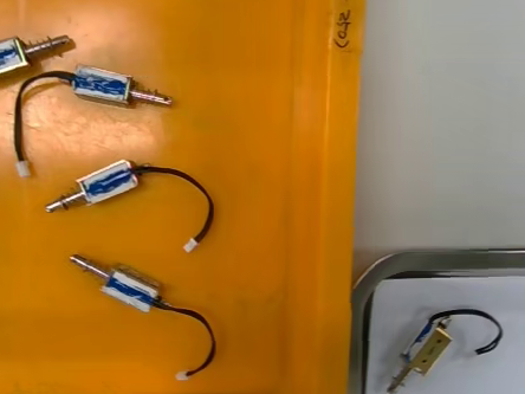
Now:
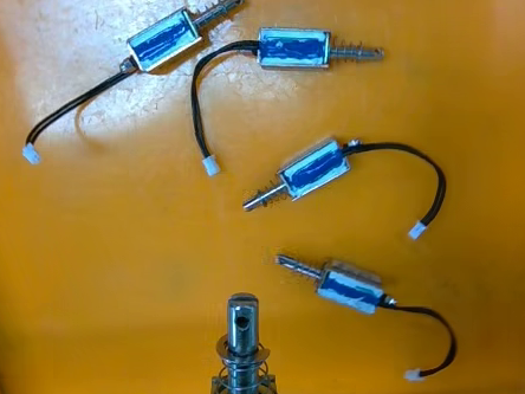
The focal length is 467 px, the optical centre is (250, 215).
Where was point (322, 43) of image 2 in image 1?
[124, 84]
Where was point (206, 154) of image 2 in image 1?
[20, 158]
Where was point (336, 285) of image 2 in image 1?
[118, 284]
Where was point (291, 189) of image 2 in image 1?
[87, 196]
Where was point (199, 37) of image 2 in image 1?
[26, 62]
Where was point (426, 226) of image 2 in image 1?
[197, 243]
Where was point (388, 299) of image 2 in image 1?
[163, 302]
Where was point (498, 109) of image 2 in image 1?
[255, 158]
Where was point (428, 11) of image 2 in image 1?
[209, 78]
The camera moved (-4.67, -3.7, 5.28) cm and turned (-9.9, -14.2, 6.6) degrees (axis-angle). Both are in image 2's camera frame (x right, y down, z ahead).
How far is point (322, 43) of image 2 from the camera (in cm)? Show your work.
Same point in image 1: (124, 84)
Lens distortion: small
Without the rotation = (124, 84) rotated by (9.9, 14.2, -6.6) degrees = (220, 8)
Parallax in x = 220 - 322 = -102 px
Pixels from centre = 220 - 250 = -30 px
Depth = (focal length * move right - pixels from centre * move ahead) / parallax = (467 * (-4.67) - (-30) * 5.28) / (-102) = (-2180.89 - (-158.4)) / (-102) = -2022.49 / (-102) = 19.8 cm
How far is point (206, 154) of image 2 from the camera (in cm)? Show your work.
Same point in image 1: (20, 158)
Lens distortion: small
Without the rotation = (20, 158) rotated by (9.9, 14.2, -6.6) degrees = (137, 101)
Parallax in x = 137 - 206 = -69 px
Pixels from centre = 137 - 250 = -113 px
Depth = (focal length * move right - pixels from centre * move ahead) / parallax = (467 * (-4.67) - (-113) * 5.28) / (-69) = (-2180.89 - (-596.64)) / (-69) = -1584.25 / (-69) = 23.0 cm
